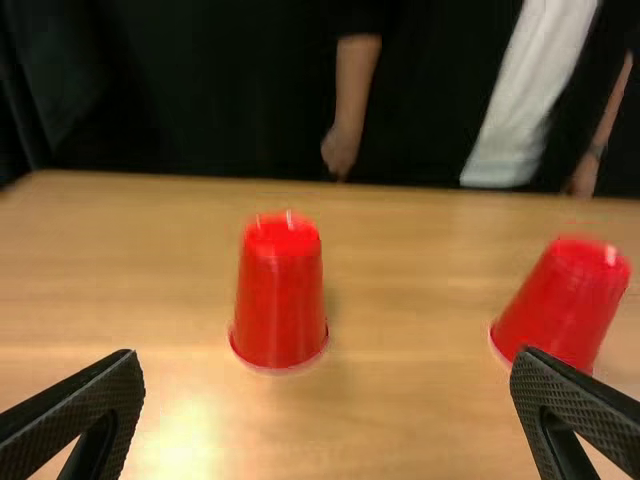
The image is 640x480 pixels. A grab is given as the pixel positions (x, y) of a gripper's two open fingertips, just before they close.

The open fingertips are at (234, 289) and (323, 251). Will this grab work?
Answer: Yes

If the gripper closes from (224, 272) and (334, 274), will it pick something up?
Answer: Yes

